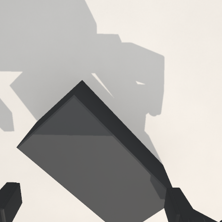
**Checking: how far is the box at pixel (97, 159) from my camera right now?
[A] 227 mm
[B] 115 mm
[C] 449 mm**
[B] 115 mm

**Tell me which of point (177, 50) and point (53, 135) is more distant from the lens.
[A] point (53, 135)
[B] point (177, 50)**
[B] point (177, 50)

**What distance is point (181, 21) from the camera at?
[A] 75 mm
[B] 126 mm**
[B] 126 mm

